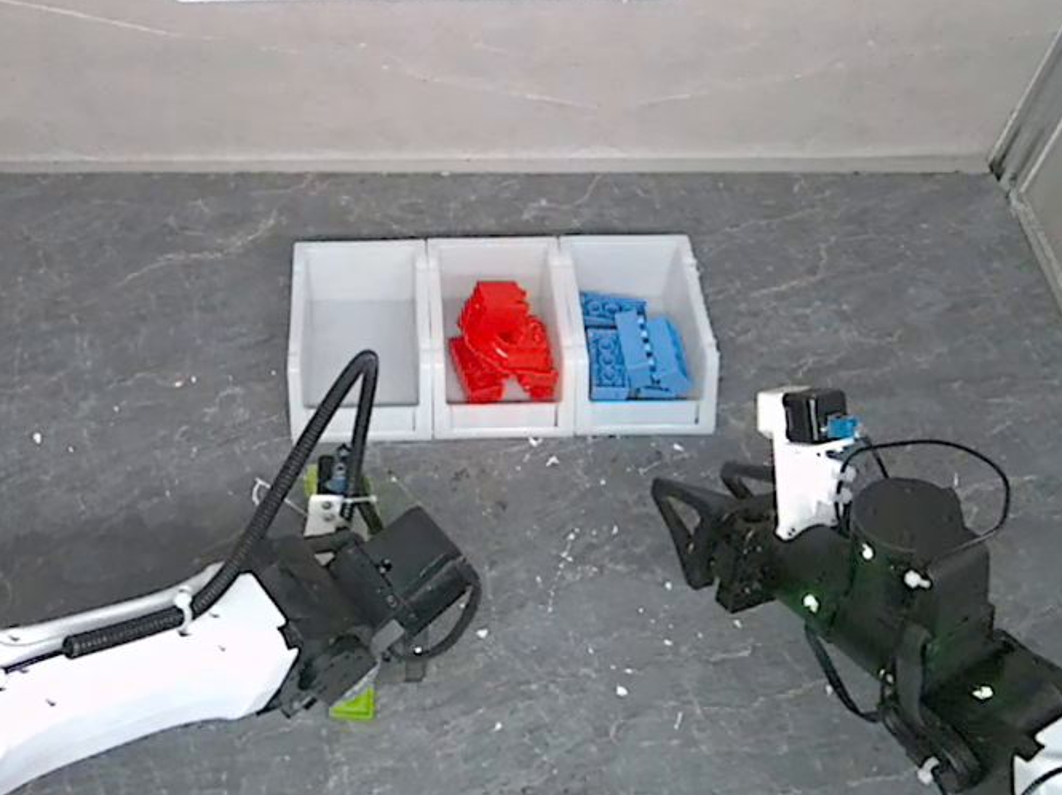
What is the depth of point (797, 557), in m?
0.721
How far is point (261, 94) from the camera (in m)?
1.196
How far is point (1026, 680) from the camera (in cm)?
62.1
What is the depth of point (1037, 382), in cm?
107.4
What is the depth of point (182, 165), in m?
1.261
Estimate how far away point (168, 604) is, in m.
0.554
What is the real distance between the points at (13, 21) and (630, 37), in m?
0.598
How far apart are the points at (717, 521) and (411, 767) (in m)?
0.305
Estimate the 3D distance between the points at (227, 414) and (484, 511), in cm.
24.8
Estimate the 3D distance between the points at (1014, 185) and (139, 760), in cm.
106.1
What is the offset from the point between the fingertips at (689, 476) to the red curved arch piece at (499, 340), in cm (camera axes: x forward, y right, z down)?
18.3, -12.1, -8.6
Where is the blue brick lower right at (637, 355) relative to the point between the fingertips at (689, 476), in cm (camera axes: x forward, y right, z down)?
18.3, 0.0, -7.3
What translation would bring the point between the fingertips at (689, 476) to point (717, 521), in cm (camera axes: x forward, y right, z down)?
-9.8, -0.6, 1.1
